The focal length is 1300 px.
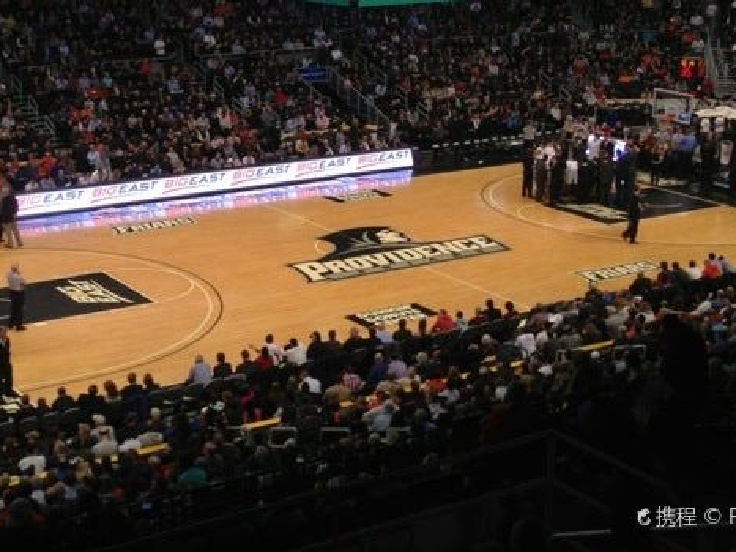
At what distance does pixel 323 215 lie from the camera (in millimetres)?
31580

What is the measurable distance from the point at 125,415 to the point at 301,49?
26959 mm

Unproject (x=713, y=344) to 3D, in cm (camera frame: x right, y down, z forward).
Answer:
(447, 89, 1719)

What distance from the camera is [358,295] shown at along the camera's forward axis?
984 inches

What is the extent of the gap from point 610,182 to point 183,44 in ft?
48.8

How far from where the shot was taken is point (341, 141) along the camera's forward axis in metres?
37.0

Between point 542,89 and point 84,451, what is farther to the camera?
point 542,89

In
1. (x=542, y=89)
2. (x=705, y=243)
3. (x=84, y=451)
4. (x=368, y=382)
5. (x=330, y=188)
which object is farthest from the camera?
(x=542, y=89)

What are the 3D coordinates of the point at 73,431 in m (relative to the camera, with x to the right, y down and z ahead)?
(-3.85, 2.03, 16.89)

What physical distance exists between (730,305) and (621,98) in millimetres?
25263

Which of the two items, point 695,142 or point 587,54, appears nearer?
point 695,142

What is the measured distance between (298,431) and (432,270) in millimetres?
12267

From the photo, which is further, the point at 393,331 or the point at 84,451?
the point at 393,331

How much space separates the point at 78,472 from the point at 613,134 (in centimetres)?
2551

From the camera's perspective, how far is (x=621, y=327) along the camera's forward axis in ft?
63.8

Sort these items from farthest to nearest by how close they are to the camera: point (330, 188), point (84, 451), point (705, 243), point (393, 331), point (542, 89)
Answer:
1. point (542, 89)
2. point (330, 188)
3. point (705, 243)
4. point (393, 331)
5. point (84, 451)

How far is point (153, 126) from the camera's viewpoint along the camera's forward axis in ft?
116

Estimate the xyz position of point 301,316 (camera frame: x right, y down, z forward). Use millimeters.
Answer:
(-1203, 730, 23673)

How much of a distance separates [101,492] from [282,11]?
109ft

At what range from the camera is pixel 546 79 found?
45.1 m

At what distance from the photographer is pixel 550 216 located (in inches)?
1251

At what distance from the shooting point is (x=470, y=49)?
150ft

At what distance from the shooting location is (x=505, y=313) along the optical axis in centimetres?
2342
